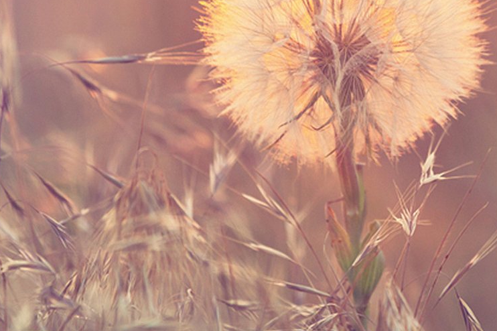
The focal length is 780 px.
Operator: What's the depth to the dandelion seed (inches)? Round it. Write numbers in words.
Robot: Eight inches
